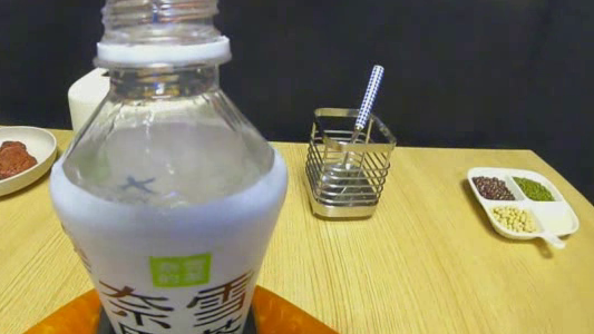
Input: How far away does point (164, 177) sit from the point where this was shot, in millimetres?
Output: 67 millimetres
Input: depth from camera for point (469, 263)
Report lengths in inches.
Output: 13.3 inches
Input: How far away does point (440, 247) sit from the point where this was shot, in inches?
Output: 14.1 inches
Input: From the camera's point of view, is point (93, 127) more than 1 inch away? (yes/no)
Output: Yes
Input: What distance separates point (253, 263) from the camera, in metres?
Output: 0.087 metres
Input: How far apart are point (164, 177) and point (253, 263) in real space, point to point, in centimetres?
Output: 3.5 centimetres
